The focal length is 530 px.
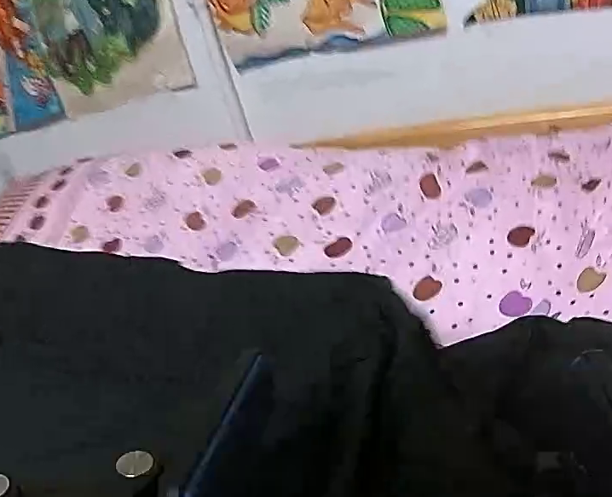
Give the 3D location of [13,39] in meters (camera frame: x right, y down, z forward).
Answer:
(-0.484, -0.313, 0.696)

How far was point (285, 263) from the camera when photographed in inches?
14.51

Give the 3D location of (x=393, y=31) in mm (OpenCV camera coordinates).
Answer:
(87, -232, 522)

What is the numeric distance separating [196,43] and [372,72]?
22.4 cm

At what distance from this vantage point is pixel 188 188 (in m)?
0.46

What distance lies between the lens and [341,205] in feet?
1.30

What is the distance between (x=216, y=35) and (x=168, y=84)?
4.11 inches

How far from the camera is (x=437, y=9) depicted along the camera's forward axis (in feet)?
1.62

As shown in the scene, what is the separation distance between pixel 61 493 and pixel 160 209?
390 mm

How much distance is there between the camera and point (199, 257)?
401 millimetres

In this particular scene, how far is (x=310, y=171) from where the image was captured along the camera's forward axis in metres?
0.44

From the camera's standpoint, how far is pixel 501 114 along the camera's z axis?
1.580 feet

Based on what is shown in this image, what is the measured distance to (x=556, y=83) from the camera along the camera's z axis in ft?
1.61

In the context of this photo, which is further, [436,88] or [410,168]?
[436,88]

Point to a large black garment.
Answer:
(140, 355)

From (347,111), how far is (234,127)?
154 mm

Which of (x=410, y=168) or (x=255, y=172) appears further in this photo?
(x=255, y=172)

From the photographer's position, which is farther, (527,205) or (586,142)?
(586,142)
